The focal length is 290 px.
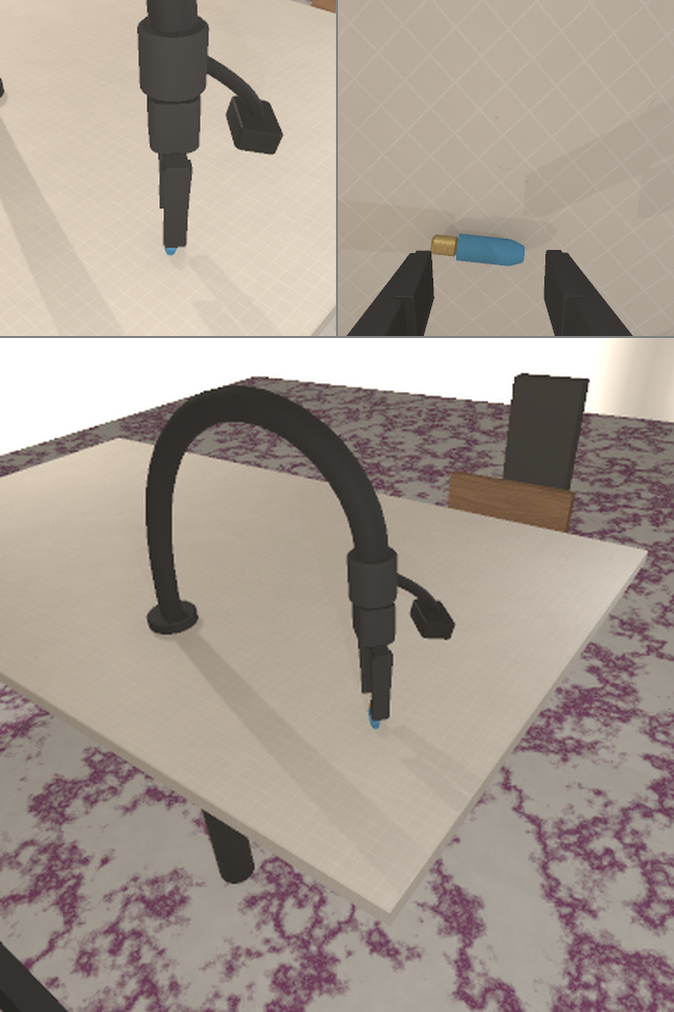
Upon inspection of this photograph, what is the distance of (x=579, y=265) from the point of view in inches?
6.45

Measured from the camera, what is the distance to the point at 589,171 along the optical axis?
0.152 metres

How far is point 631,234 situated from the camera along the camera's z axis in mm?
161

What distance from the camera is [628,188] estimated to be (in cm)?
15.6

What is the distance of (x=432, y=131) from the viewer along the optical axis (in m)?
0.144

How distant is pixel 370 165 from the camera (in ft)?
0.477

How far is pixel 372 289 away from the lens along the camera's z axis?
160mm

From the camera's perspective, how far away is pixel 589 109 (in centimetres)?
14.6

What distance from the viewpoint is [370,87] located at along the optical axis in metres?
0.137
